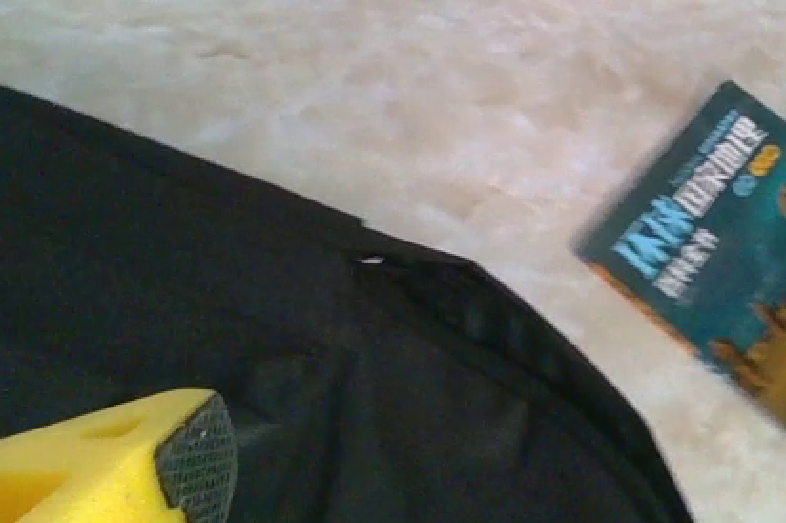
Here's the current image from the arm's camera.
Is 53 centimetres more than the distance from the fingertips to the book? Answer in JSON.
Answer: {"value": true}
Tool frame: the black fabric seen at (x=439, y=457)'s up/down offset from the tool axis (centimetres)? Answer in JSON. Positive means down.
Answer: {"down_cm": 14.9}
Compute the lateral displacement of the black fabric seen at (x=439, y=457) from the center of the fingertips. (Unit: centimetres) Answer in JSON. Use signs: + is right.
Answer: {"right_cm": -2.7}
